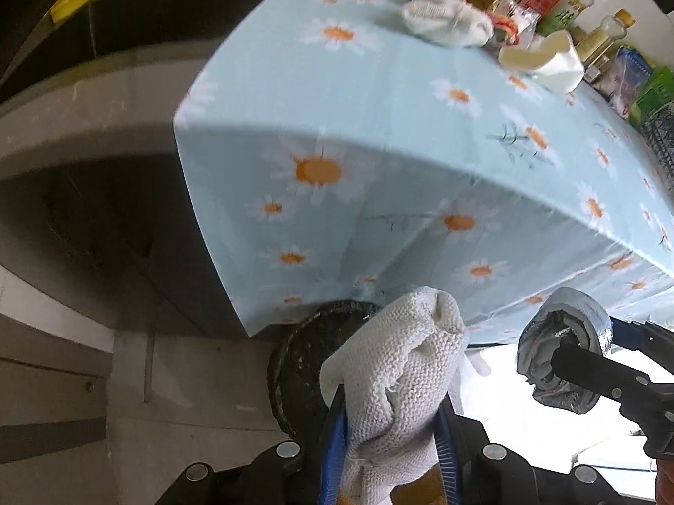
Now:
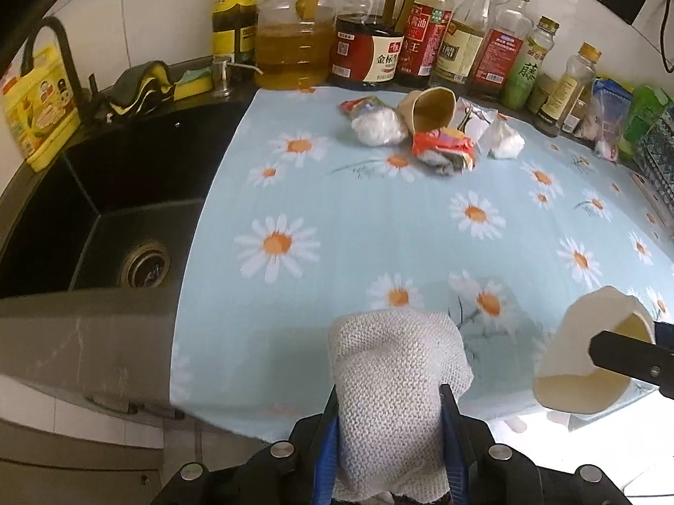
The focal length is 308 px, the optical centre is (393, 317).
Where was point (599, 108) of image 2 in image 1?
[620, 69]
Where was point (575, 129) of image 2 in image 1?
[595, 81]
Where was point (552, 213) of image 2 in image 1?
[578, 116]
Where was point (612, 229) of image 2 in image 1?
[624, 155]
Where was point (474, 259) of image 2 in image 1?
[520, 105]
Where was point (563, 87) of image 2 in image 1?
[595, 37]
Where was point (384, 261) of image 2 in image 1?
[443, 72]
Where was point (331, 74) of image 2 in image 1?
out of view
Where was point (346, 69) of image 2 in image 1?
out of view
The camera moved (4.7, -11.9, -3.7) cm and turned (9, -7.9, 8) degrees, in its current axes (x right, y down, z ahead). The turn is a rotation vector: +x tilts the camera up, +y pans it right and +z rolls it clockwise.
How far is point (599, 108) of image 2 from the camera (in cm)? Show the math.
Match in image 1: (620, 69)
Lens distortion: too large to triangulate
Estimated depth ≈ 39.0 cm
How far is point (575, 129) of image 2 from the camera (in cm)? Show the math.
Match in image 1: (595, 81)
Lens distortion: too large to triangulate
Estimated depth ≈ 46.3 cm
